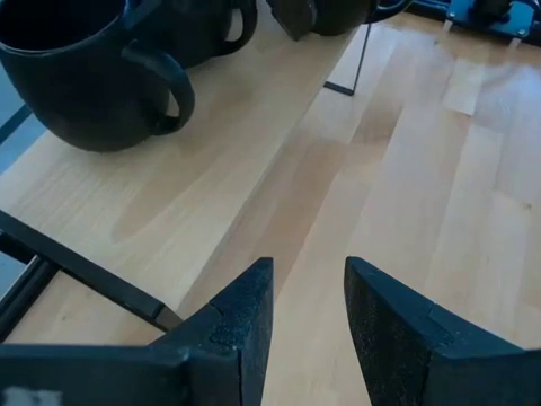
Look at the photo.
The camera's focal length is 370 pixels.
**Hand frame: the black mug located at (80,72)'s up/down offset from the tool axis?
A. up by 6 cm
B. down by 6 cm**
A

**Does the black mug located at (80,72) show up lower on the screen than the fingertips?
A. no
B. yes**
A

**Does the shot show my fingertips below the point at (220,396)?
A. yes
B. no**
B

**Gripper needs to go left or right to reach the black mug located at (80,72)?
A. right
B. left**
B

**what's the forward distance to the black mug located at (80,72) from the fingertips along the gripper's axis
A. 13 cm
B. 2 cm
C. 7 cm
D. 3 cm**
A

